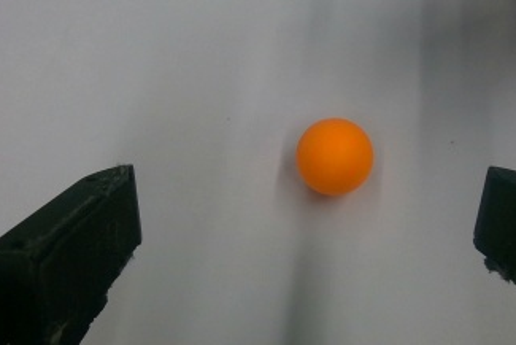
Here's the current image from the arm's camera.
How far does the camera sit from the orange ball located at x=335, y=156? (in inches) 6.4
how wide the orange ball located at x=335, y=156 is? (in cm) 3.6
